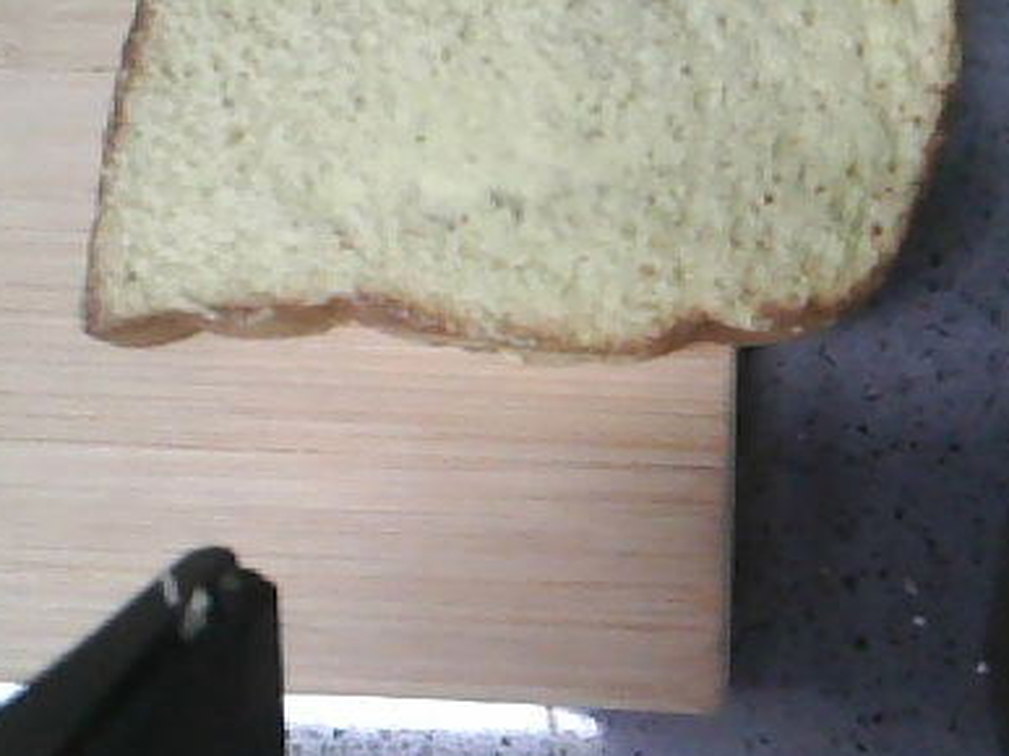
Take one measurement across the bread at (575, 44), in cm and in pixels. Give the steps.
Physical size ≈ 14.0 cm
Edge pixels: (135, 13), (952, 71)
Size in the image = √((952 − 135)² + (71 − 13)²) = 819 px
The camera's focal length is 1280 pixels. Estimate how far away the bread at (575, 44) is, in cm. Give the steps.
Distance from the camera = focal length × physical size / size in the image = 1280 × 14.0 / 819 = 21.9 cm
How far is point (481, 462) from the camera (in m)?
0.23
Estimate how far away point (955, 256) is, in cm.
24.3
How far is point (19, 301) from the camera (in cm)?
23.4
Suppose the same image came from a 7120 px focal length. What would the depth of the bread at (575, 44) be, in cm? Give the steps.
Distance from the camera = focal length × physical size / size in the image = 7120 × 14.0 / 819 = 121.7 cm
